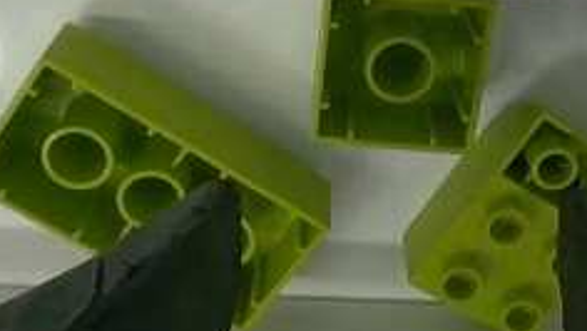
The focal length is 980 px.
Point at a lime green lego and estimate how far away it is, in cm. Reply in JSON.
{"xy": [401, 53], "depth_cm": 18.7}
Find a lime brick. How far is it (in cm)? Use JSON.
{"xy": [478, 245], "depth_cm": 20.1}
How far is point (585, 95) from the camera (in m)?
0.213
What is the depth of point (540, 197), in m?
0.197
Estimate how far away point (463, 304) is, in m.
0.204
